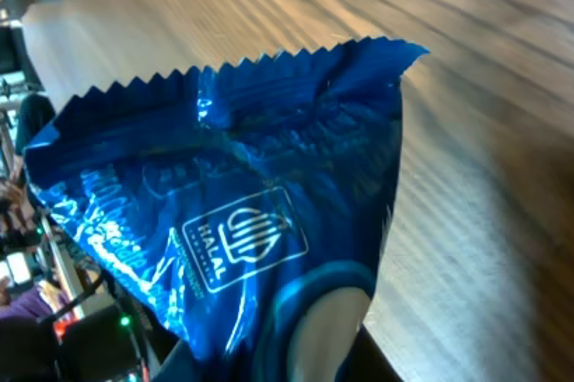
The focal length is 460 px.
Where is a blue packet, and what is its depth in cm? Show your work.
Position in the image: (214, 172)
Edge pixels: (26, 159), (385, 234)
Span in pixels = √((385 − 26)² + (234 − 159)²) = 367 px
Real span ≈ 6.5 cm
Depth = focal length × real span / span in pixels = 460 × 6.5 / 367 = 8.1 cm
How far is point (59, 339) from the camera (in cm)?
39.0
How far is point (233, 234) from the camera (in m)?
0.073
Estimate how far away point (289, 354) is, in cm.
6.6
